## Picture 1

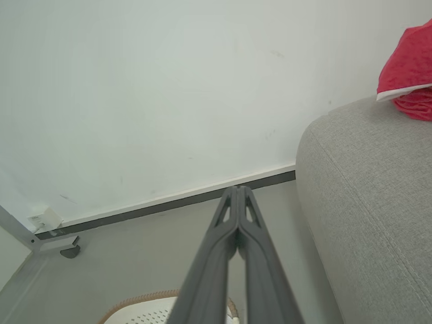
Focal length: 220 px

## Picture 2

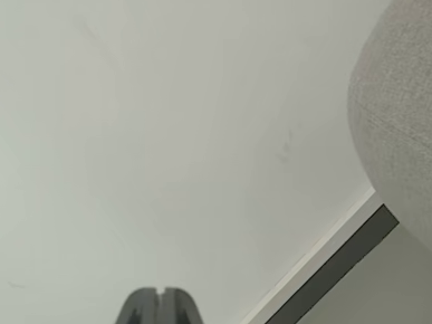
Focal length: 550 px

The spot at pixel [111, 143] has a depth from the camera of 67.1 cm.
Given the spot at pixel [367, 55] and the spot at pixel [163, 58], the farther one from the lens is the spot at pixel [163, 58].
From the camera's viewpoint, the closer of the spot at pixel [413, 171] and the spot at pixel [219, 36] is the spot at pixel [413, 171].
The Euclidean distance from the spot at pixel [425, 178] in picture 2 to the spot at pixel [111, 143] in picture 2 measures 42.1 cm.
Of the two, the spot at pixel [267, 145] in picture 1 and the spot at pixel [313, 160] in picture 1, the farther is the spot at pixel [267, 145] in picture 1.
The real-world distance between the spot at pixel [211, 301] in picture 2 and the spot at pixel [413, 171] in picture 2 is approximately 48.5 cm.
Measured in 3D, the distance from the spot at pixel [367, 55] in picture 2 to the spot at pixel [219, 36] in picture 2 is 25.9 cm.
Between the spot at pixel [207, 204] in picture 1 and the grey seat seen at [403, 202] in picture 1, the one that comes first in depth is the grey seat seen at [403, 202] in picture 1.
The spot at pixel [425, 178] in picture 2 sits 33.5 cm from the camera.
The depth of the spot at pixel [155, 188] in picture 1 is 87.6 cm.
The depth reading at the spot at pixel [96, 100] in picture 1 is 71.1 cm.
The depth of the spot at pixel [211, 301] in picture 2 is 77.4 cm.
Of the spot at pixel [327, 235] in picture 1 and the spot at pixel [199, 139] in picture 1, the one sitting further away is the spot at pixel [199, 139] in picture 1.
